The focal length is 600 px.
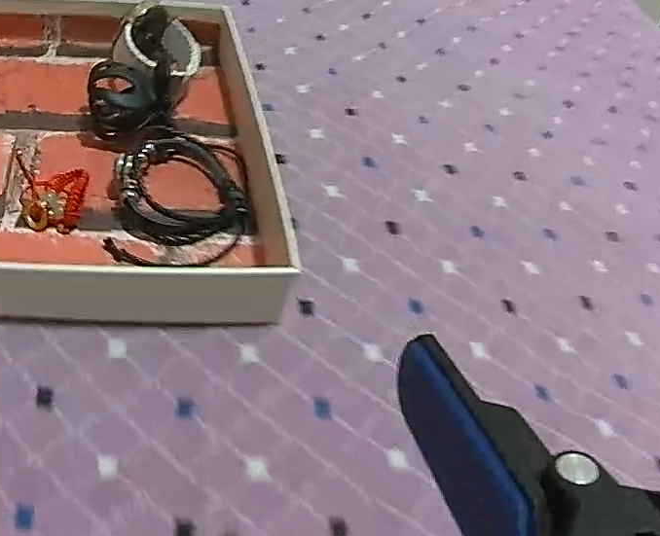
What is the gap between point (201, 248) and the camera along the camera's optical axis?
0.274 m

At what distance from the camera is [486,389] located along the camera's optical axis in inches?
10.13

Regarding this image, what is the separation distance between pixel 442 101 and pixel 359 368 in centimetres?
24.4

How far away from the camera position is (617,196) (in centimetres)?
39.5

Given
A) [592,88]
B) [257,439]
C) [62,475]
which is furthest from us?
[592,88]

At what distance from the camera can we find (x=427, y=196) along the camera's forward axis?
0.340 metres

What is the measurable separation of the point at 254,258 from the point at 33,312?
0.104m

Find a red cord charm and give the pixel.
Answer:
(57, 199)

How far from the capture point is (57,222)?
0.257 m

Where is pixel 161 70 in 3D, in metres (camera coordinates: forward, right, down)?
(0.297, -0.087, -0.104)

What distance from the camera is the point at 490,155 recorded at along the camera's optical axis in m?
0.388

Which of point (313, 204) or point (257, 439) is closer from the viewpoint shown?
point (257, 439)

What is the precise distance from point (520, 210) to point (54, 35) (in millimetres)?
328

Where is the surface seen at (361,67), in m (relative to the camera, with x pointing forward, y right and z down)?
(0.429, 0.027, -0.146)

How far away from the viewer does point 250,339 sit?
248mm

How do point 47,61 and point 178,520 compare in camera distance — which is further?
point 47,61

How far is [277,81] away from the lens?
0.390 m

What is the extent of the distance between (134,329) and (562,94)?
416 mm
